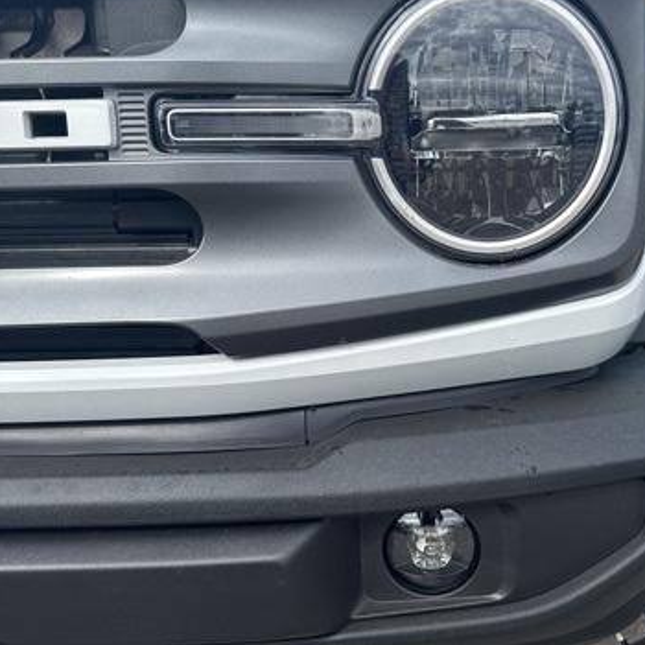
distance the fog light housing located at (432, 550) and the headlight lens located at (492, 117)
[1] 0.428 m
[2] 0.208 m
-> [1]
How far is the fog light housing from me, looking through this camera?
[1] 0.837 m
[2] 1.180 m
-> [2]
I'd like the distance from the camera to the headlight lens.
[1] 0.527 m
[2] 1.127 m
-> [2]
Compute the depth of the spot at pixel (476, 174) in camera coordinates.
[1] 1.141 m
[2] 0.550 m
[3] 2.368 m
-> [1]
